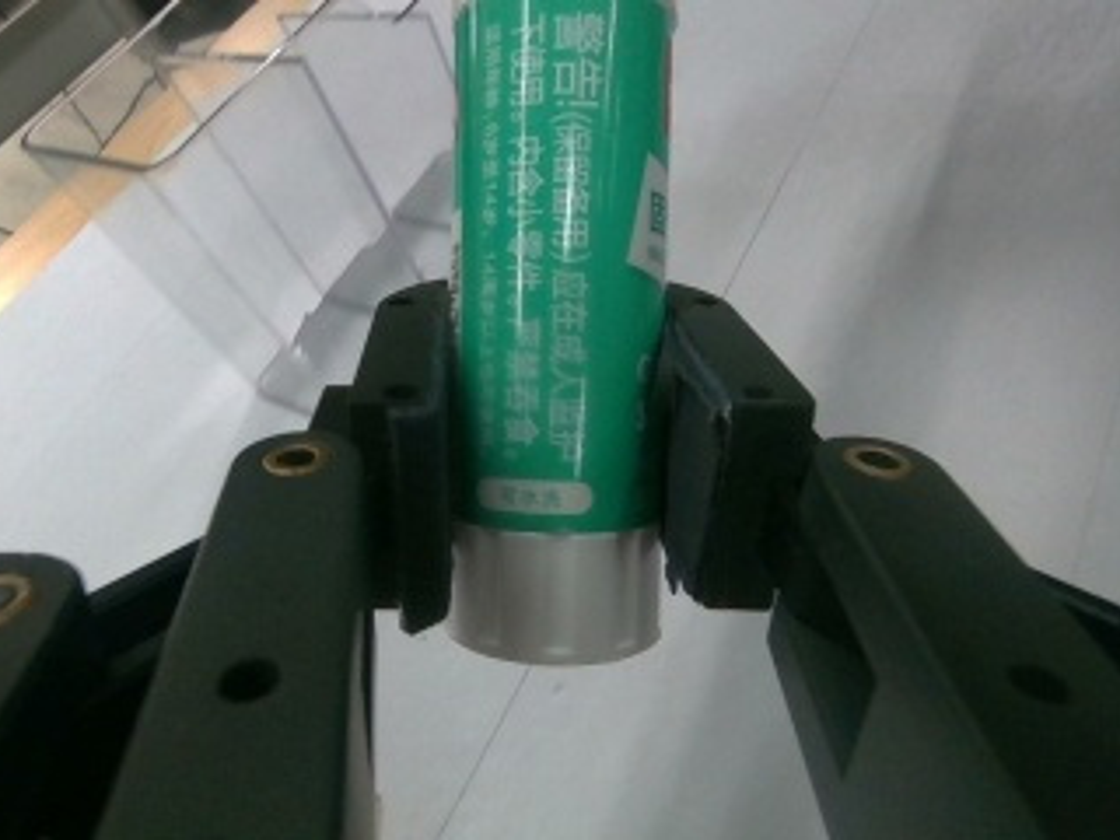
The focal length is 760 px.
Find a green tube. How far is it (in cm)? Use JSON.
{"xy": [561, 61], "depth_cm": 8.3}
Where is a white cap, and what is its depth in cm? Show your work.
Position in the image: (551, 589)
Opposite edges: (552, 663), (554, 534)
Size in the image = √((554 - 552)² + (663 - 534)²) = 129 px
Real size ≈ 1.7 cm
Depth = focal length · real size / size in the image = 760 · 1.7 / 129 = 10.0 cm
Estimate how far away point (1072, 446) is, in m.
0.162
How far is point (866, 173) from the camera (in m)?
0.225
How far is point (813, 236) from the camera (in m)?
0.217
